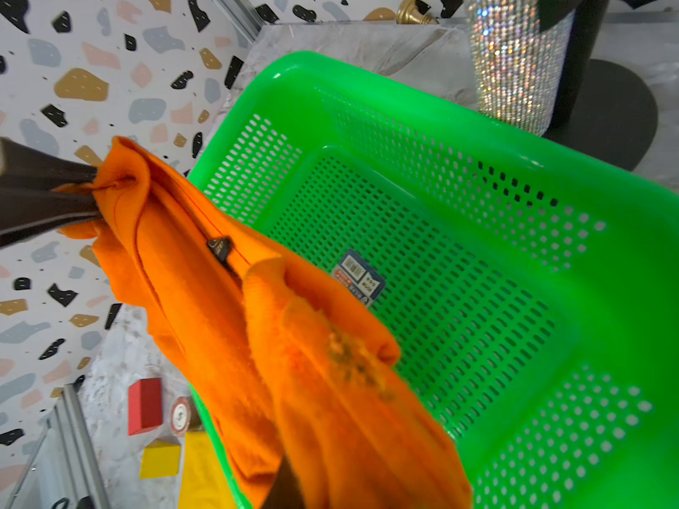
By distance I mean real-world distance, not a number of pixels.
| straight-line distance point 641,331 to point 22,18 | 65.5 centimeters. |
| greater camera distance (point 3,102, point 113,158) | Point 3,102. |
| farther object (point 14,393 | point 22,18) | Point 14,393. |
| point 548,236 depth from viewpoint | 17.9 centimeters. |
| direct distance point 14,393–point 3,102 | 44.7 centimeters. |
